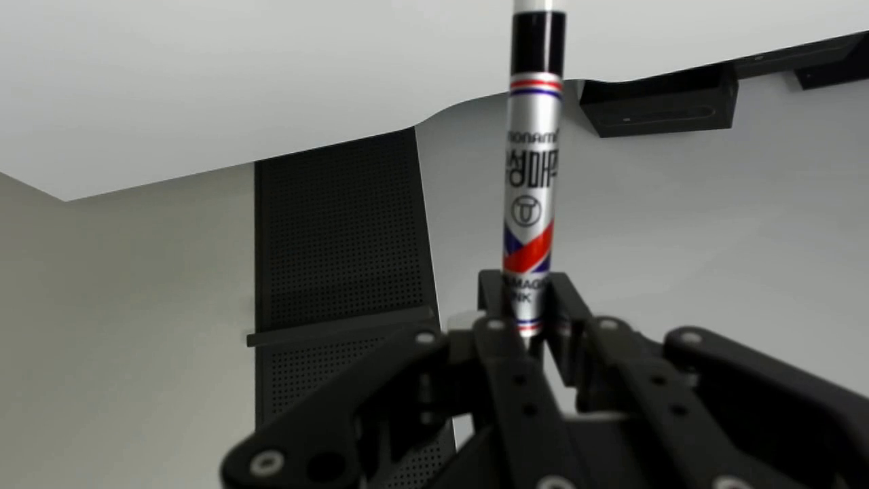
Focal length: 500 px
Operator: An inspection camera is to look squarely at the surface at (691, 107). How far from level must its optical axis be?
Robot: 65 deg
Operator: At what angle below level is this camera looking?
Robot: 20 deg
